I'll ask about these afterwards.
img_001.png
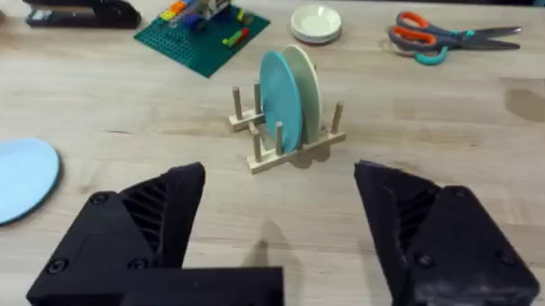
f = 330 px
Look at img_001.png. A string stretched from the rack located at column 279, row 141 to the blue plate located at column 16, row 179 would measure 31.6 cm.
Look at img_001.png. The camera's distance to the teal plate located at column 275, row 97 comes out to 38.0 cm.
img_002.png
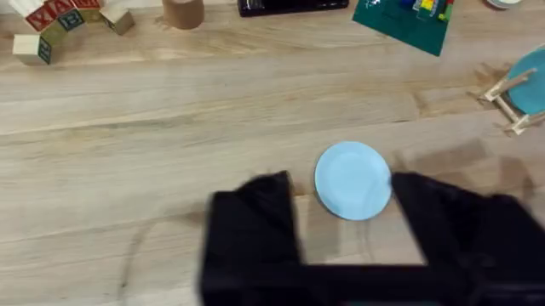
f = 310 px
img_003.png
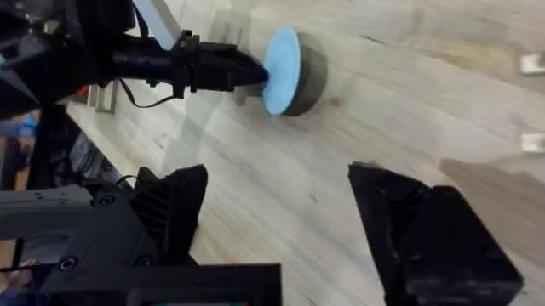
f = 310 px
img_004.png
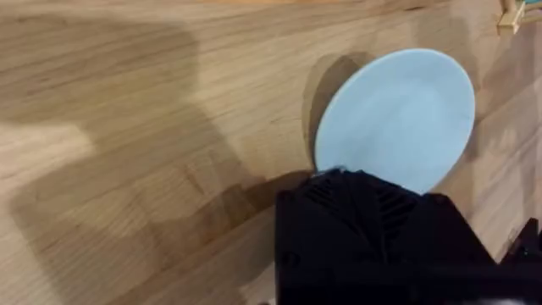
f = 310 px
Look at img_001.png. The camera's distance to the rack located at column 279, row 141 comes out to 37.4 cm.
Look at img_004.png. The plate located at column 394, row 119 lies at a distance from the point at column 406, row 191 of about 4.7 cm.
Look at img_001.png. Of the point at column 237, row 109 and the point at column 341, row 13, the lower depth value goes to the point at column 237, row 109.
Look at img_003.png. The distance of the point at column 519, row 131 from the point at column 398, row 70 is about 13.0 cm.
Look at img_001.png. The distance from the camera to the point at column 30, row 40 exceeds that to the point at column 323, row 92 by 7.3 cm.
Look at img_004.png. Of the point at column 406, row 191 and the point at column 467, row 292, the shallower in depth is the point at column 467, row 292.
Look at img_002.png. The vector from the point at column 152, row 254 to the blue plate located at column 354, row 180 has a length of 29.2 cm.
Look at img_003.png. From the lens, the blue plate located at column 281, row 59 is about 41.4 cm away.
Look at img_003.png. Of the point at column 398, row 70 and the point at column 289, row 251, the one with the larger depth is the point at column 289, row 251.
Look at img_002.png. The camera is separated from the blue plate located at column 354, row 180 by 45.1 cm.
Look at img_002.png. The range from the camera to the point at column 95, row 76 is 44.2 cm.
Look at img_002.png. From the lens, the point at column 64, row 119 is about 42.2 cm away.
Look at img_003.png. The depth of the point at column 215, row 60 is 40.5 cm.
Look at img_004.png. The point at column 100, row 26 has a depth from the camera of 12.1 cm.
